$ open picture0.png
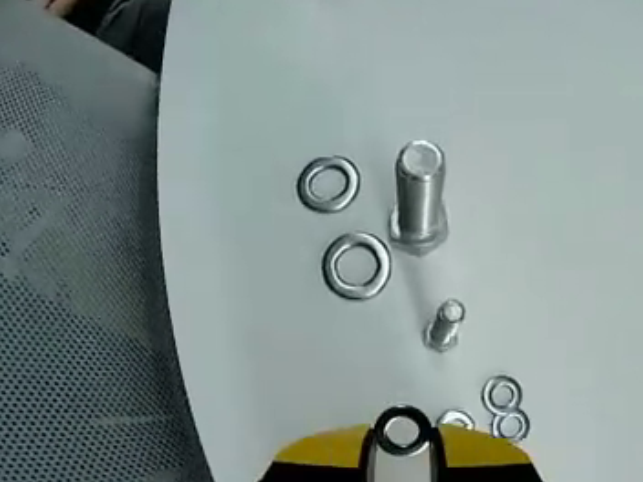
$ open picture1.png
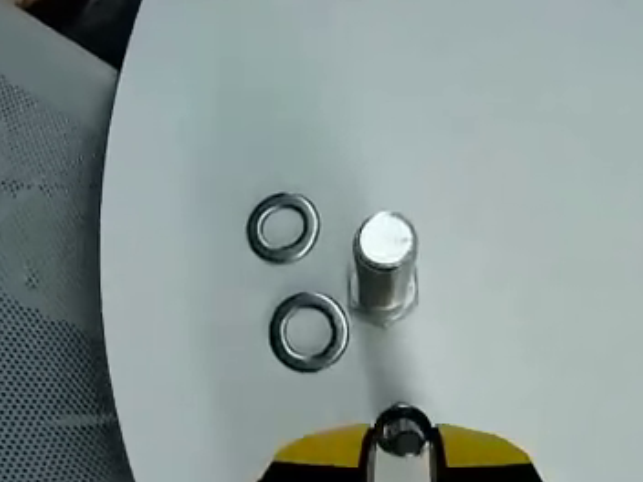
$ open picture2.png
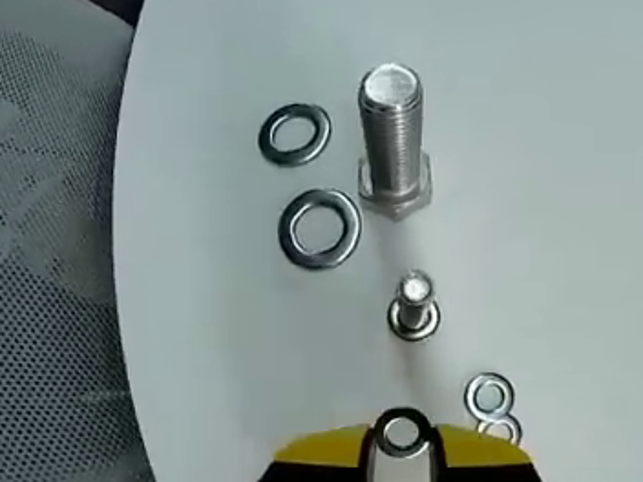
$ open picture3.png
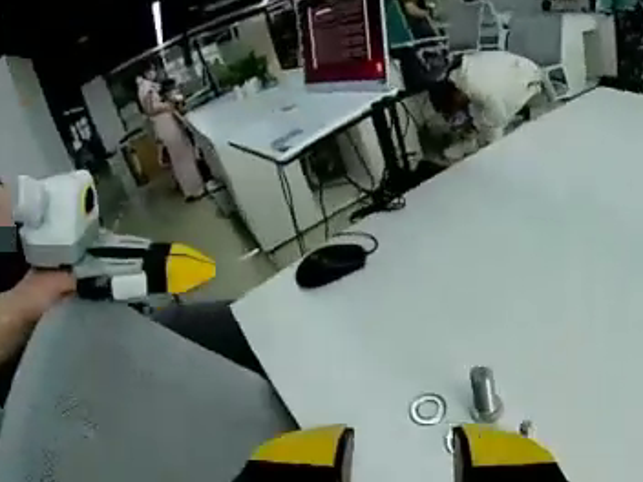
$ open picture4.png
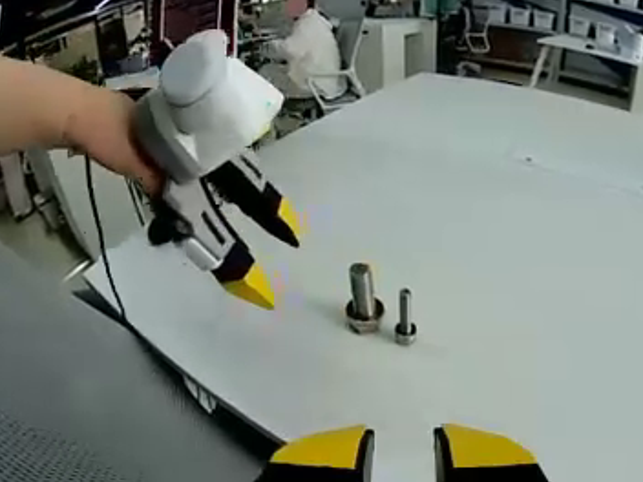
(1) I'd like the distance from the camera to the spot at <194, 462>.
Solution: Looks like 264 mm.
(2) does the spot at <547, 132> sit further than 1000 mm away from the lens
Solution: no
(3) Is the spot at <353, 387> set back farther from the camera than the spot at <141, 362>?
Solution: no
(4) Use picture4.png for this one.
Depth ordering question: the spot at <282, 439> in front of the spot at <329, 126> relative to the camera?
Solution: yes
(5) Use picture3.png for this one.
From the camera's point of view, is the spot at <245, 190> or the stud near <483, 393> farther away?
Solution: The spot at <245, 190>, I'd say.
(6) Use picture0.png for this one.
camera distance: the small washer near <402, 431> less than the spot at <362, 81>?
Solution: yes
